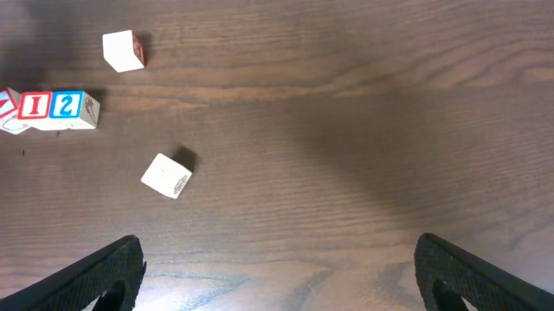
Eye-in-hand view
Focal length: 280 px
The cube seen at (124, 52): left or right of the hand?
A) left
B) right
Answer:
A
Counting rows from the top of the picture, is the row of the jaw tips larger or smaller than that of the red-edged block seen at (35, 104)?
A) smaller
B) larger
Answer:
B
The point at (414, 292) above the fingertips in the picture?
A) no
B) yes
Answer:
A
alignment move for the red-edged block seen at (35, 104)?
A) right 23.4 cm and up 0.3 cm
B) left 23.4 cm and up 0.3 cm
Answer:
B
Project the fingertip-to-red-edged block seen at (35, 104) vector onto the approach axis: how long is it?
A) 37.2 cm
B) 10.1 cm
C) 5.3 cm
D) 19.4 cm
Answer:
D
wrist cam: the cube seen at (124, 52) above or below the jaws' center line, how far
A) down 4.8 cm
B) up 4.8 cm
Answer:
B
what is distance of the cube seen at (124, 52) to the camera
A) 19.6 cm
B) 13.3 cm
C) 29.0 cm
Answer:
C
